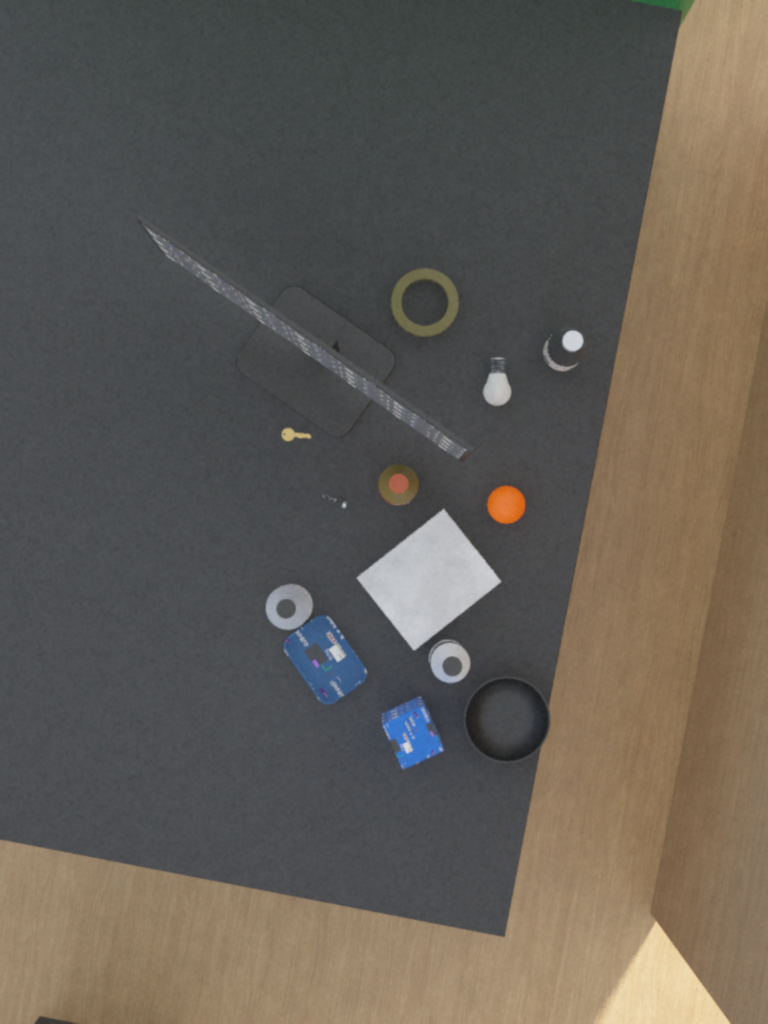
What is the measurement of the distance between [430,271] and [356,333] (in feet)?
0.507

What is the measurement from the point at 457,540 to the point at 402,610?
0.458 feet

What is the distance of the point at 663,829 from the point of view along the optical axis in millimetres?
4109

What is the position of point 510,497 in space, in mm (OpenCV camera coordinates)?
(201, -23, 3419)

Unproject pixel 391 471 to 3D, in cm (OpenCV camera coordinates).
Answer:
(1.2, -6.3, 336.7)

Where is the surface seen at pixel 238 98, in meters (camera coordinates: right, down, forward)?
(-0.235, -0.668, 3.482)

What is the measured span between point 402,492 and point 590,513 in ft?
2.828

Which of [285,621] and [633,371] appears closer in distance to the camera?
[285,621]

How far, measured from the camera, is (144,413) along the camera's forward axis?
11.400 feet

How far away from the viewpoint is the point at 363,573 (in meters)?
3.382

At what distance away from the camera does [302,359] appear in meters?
3.466

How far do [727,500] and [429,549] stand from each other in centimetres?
94.3

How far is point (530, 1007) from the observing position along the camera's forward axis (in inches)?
161.57

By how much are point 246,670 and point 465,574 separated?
39.2cm

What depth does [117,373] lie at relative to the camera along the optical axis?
11.403 feet

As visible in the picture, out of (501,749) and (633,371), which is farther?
(633,371)

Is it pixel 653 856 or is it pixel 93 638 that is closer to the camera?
pixel 93 638

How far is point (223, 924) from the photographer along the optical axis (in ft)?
13.471

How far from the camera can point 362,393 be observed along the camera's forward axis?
11.369ft

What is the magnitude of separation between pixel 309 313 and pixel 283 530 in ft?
1.153

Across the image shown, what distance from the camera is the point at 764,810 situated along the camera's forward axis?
10.527 ft
